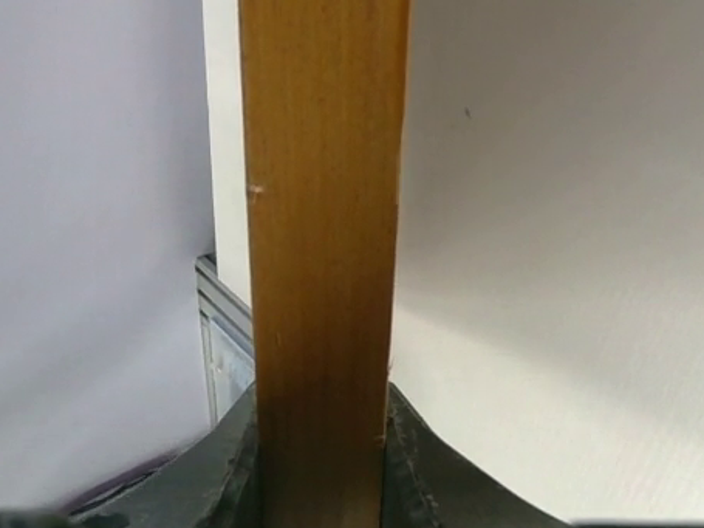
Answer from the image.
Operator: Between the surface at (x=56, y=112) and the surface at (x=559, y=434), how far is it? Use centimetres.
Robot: Around 47.3cm.
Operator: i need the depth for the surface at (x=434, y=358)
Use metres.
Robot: Around 0.461m.
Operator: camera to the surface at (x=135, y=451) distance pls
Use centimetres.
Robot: Around 81.7cm.
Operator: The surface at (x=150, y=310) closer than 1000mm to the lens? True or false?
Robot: True.
